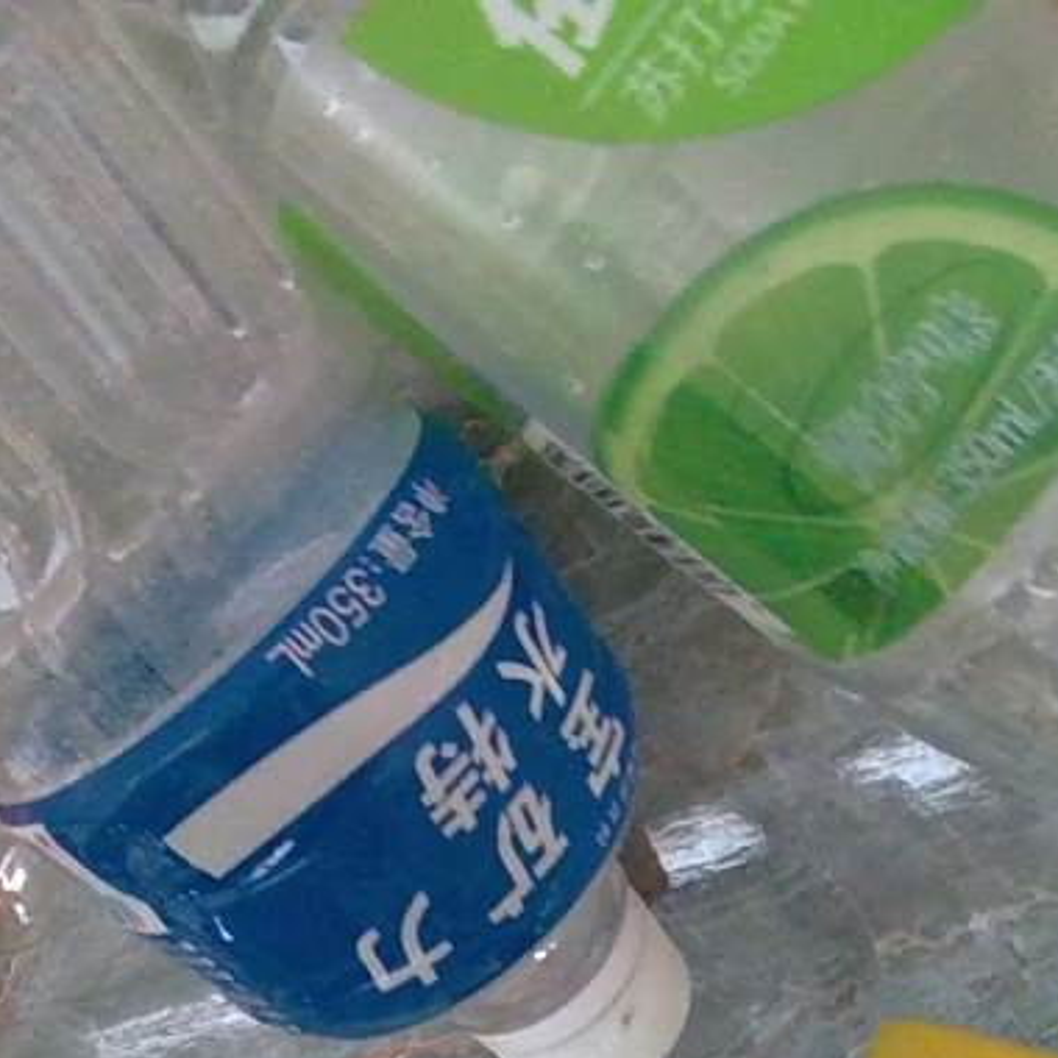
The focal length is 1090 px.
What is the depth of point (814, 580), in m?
0.103
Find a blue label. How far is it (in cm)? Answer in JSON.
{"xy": [393, 794], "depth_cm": 10.6}
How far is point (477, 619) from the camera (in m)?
0.110
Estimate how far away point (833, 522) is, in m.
0.099
